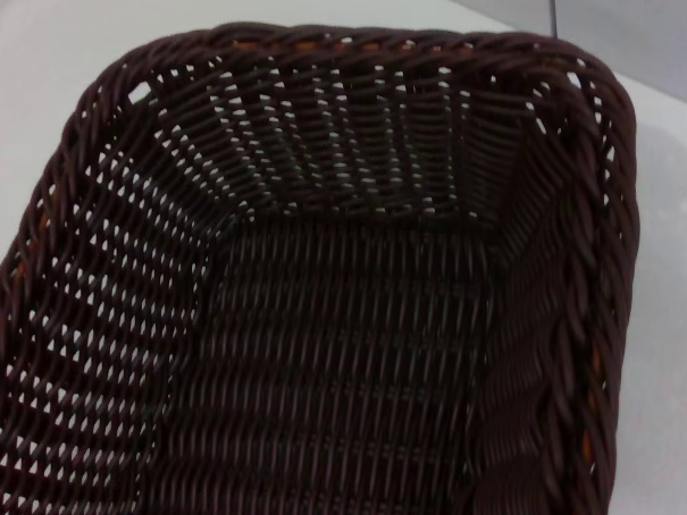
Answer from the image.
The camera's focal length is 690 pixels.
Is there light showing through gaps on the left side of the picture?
Yes, light shows through many small gaps there.
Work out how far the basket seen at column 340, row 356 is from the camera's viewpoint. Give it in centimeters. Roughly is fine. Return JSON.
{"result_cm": 29}
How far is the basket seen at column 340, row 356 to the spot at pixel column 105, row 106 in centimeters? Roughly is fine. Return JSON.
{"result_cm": 14}
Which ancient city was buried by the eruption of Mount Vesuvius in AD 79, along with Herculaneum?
Pompeii
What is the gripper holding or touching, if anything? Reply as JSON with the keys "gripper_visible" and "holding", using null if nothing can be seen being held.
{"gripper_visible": false, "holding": null}
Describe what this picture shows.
A dark brown woven basket with a braided rim, seen from above and empty, sits on a pale surface.
